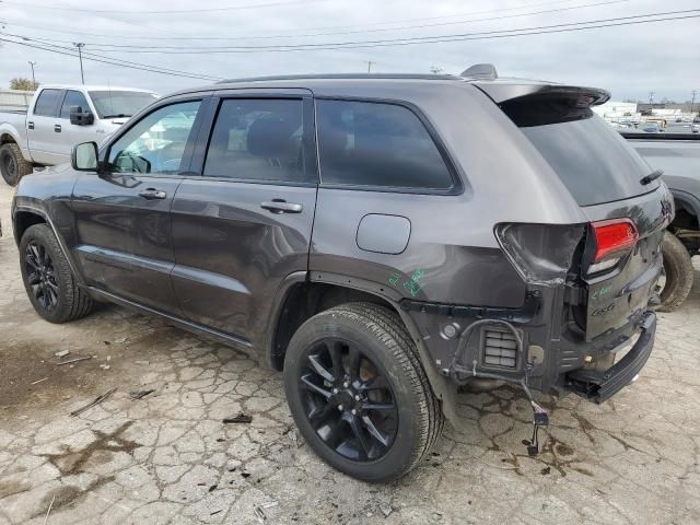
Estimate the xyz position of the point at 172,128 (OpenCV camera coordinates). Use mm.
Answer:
(-1108, -836, 3537)

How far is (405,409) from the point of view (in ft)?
7.93

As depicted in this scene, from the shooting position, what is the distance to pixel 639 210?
2.49 m

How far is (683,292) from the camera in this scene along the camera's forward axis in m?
4.89

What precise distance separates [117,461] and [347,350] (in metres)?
1.29

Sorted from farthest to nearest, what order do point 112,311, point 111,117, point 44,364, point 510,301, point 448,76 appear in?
point 111,117, point 112,311, point 44,364, point 448,76, point 510,301

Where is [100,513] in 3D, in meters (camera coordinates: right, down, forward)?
(-1.09, 1.09, 2.47)

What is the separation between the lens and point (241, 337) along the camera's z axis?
316 cm

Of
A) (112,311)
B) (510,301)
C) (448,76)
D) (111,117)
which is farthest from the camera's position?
(111,117)

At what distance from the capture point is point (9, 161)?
40.0ft

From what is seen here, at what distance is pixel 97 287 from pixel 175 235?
1.19 meters

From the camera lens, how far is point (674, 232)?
5.02 meters

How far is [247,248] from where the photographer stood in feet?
9.52

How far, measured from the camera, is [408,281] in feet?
7.59

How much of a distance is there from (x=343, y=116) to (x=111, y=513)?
2.07 meters

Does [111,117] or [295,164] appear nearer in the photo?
[295,164]

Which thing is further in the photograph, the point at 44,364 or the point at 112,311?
the point at 112,311

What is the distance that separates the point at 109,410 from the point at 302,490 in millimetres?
1377

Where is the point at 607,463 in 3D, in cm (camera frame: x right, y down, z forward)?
(130, 101, 286)

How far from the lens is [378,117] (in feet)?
8.44

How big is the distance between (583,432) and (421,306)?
1.48 metres

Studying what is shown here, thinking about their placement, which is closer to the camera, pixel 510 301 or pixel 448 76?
pixel 510 301

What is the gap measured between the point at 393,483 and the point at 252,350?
3.38ft
